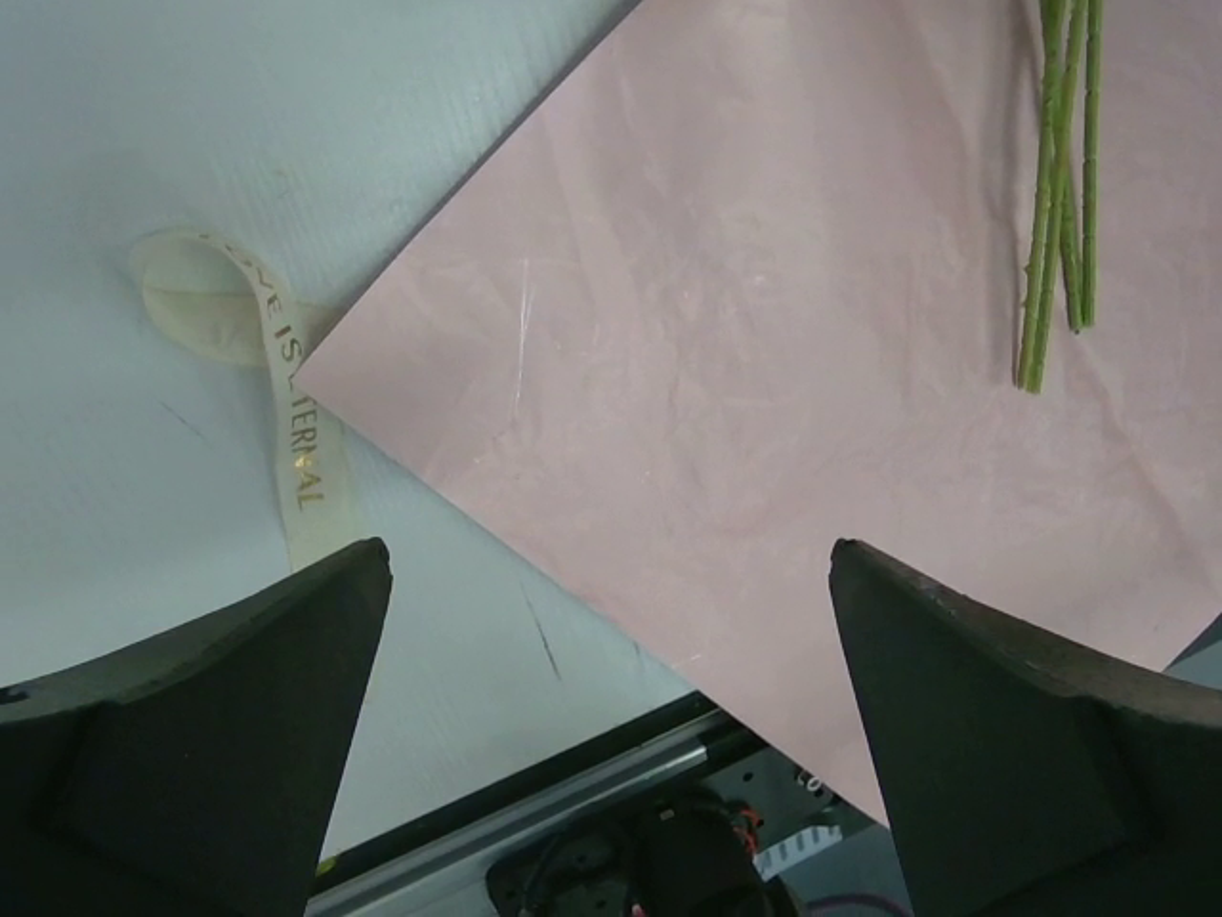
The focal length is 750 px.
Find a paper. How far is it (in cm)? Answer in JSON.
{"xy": [694, 344], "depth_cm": 31.0}
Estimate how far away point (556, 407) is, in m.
0.301
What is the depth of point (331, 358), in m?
0.265
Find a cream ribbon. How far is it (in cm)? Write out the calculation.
Location: (214, 297)
Endpoints: (196, 232), (356, 514)
Span in pixels = sqrt((356 - 196)^2 + (514 - 232)^2) = 324 px
Real span ≈ 11.2 cm
Depth = focal length * real span / span in pixels = 750 * 11.2 / 324 = 25.9 cm
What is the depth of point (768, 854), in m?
0.447
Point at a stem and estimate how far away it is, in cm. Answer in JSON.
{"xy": [1093, 153], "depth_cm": 33.0}
